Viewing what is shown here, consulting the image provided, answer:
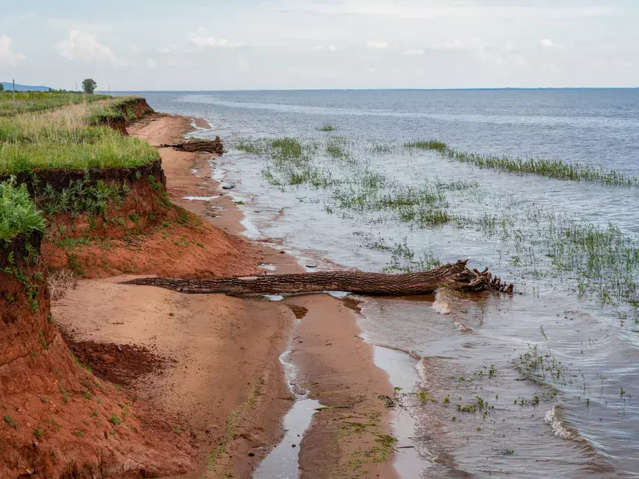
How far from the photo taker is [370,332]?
40.9 feet

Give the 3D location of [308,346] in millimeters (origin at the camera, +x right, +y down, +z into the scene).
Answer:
(-204, 1952, 11553)

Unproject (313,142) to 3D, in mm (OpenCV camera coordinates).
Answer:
(-557, -8573, 55841)

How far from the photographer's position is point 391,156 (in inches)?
1828

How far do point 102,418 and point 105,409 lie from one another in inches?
9.5

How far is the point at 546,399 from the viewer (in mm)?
9842

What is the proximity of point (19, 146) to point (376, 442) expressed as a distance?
38.8 feet

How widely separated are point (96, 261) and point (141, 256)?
120 cm

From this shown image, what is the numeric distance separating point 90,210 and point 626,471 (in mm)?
11107

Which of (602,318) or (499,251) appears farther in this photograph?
(499,251)

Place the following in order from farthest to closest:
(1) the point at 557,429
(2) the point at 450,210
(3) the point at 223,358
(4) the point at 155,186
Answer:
(2) the point at 450,210
(4) the point at 155,186
(3) the point at 223,358
(1) the point at 557,429

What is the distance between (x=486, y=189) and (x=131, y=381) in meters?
25.8

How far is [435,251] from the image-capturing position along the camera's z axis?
19476mm

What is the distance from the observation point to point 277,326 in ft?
40.9

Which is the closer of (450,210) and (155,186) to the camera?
(155,186)

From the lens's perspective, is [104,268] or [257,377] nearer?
[257,377]

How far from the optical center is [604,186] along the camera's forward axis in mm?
33220

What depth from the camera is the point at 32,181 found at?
13.0 meters

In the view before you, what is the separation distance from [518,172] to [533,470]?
106 feet

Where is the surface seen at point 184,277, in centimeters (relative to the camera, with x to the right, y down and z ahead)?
(-297, 83, 1391)

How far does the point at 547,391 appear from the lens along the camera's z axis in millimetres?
10093

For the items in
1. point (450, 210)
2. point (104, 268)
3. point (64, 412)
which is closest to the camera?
point (64, 412)

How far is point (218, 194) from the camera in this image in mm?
26675
